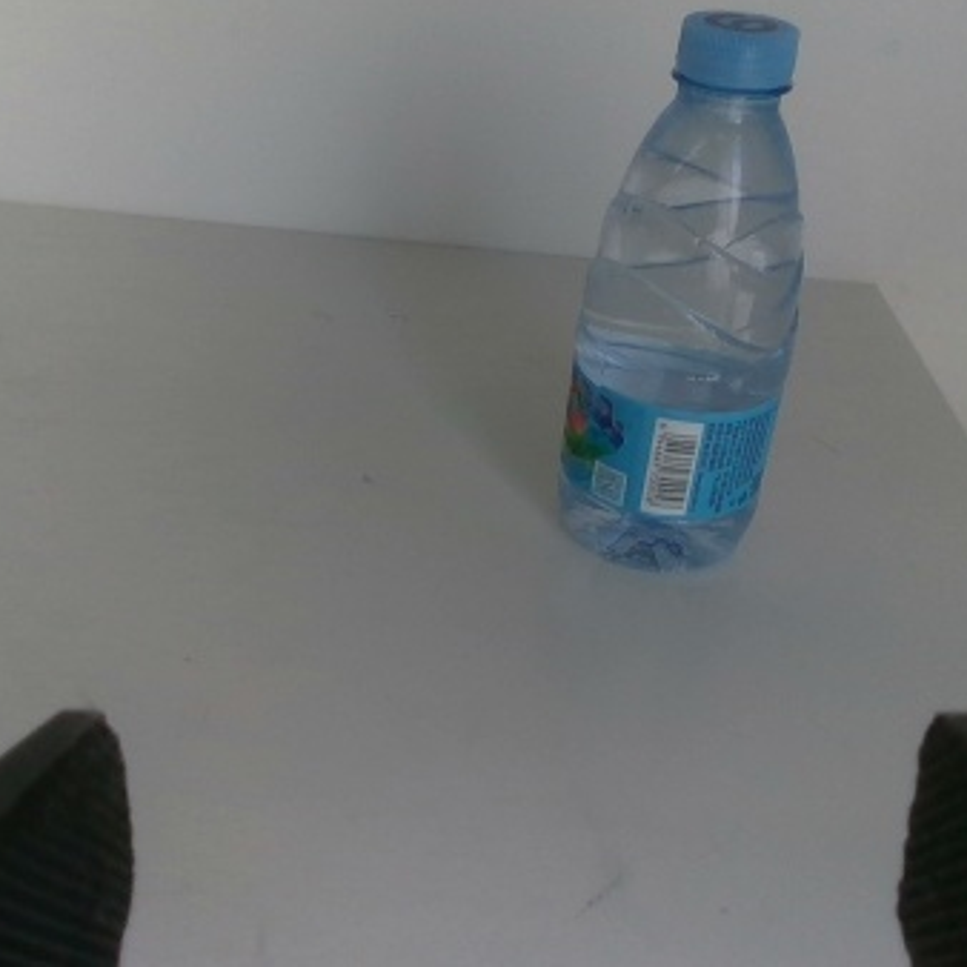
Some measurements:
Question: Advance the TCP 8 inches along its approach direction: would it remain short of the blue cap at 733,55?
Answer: yep

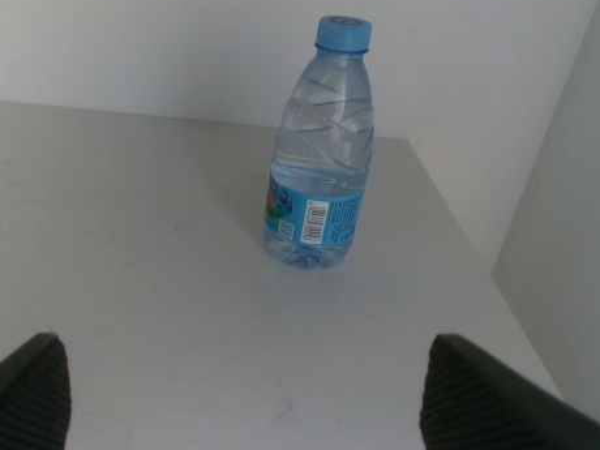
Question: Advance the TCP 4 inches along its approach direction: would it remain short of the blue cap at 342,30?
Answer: yep

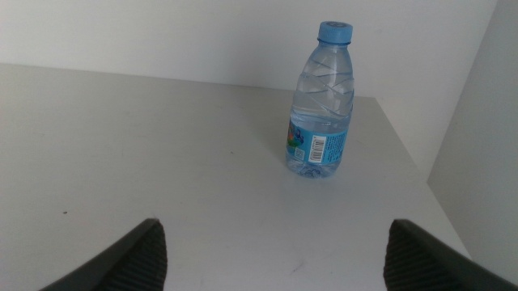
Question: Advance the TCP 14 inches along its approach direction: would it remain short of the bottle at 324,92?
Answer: nope

